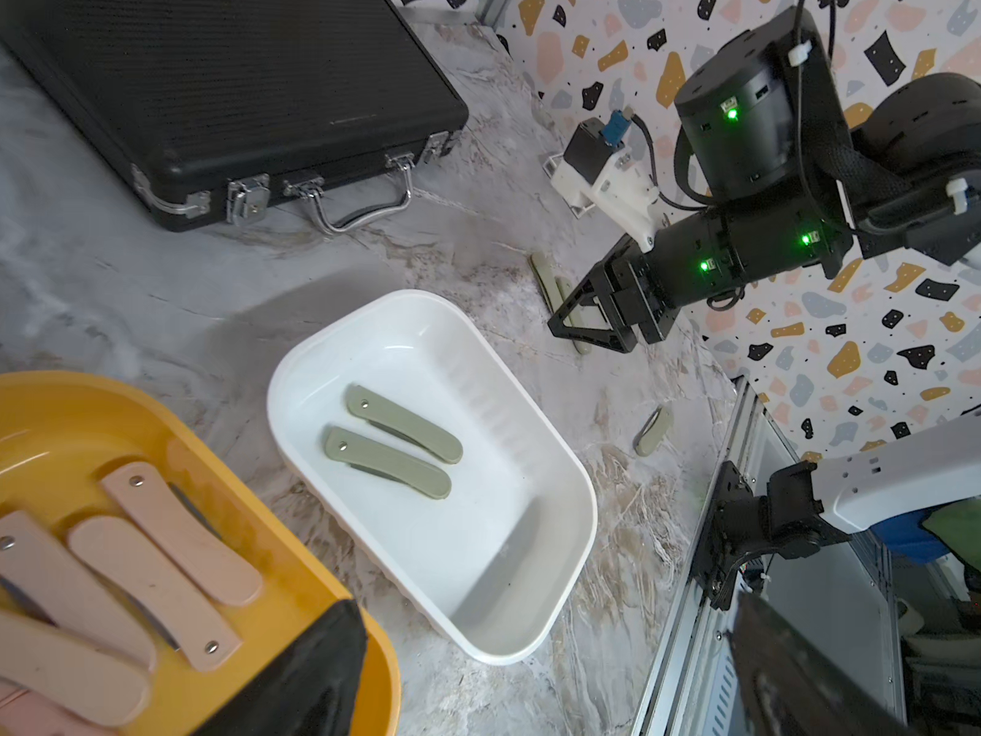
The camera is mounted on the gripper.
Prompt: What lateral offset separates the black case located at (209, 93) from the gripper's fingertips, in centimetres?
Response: Left 22 cm

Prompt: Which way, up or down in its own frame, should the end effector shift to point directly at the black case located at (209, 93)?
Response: Up

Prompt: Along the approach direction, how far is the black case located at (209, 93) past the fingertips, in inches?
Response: About 10 in

